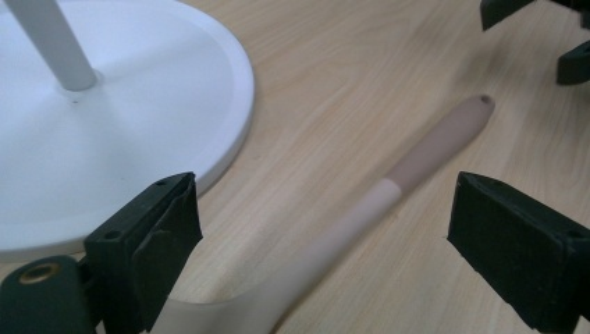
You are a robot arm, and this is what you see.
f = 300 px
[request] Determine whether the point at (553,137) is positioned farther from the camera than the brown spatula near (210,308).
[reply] yes
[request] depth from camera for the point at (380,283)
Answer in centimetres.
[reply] 14.8 centimetres
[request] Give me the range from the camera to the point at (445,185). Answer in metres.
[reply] 0.187 metres
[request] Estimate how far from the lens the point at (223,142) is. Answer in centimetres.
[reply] 16.9 centimetres
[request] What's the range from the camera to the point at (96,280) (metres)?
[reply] 0.060 metres
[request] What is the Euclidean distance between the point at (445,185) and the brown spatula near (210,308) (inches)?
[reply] 5.9 inches
